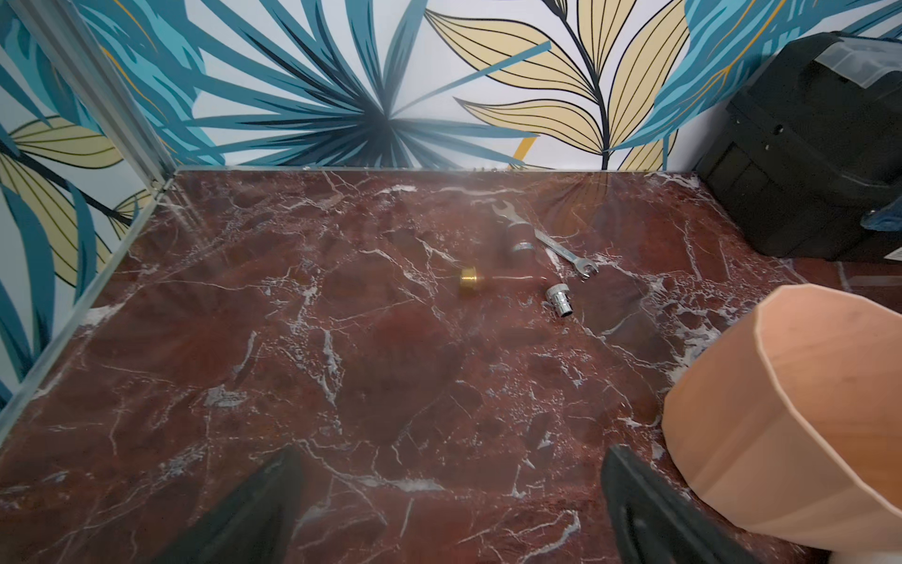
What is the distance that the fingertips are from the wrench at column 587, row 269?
Approximately 12.7 inches
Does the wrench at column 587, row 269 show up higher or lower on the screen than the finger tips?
Higher
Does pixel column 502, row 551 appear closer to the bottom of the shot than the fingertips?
Yes
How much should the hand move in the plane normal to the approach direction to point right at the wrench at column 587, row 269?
Right by 6.3 inches; down by 2.6 inches
